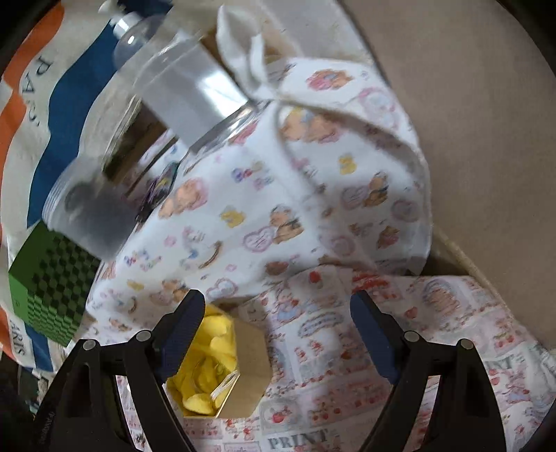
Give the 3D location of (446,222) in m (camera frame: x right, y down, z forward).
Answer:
(0.154, -0.011, 0.150)

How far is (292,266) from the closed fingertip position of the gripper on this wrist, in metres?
0.09

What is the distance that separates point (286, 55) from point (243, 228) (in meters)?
0.17

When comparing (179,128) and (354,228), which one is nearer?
(179,128)

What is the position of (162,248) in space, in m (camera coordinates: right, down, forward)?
(-0.100, 0.012, 0.165)

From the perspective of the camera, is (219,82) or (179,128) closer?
(219,82)

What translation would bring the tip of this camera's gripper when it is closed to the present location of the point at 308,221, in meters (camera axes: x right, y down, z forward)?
(0.024, -0.047, 0.045)

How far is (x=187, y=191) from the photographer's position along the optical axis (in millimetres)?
146

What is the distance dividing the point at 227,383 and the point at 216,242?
4.84 inches

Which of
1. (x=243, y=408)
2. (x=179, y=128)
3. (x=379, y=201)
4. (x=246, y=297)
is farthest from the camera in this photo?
(x=246, y=297)

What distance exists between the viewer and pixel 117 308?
0.20m

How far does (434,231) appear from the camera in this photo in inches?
7.17

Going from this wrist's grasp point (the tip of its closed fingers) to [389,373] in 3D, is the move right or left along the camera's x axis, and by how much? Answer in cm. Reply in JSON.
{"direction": "right", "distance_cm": 4.1}

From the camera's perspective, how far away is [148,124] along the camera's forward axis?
0.26 meters

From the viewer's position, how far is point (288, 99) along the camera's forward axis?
122mm

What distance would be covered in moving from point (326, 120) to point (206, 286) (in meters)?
0.19

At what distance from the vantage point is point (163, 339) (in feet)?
0.22

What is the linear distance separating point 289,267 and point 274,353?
3.49 inches

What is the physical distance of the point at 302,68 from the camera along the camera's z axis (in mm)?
135

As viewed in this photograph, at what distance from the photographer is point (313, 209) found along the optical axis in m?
0.15

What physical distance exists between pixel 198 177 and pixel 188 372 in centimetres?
20.8

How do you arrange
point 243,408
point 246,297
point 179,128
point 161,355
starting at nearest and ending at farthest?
1. point 161,355
2. point 243,408
3. point 179,128
4. point 246,297

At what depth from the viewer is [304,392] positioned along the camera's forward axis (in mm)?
140

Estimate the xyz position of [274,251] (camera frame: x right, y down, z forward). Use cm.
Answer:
(-0.4, 1.7, 20.0)

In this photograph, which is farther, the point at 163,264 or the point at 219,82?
the point at 163,264

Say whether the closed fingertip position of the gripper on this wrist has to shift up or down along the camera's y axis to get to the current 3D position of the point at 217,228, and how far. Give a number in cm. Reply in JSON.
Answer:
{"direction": "up", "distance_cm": 4.1}

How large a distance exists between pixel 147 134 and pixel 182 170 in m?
0.16
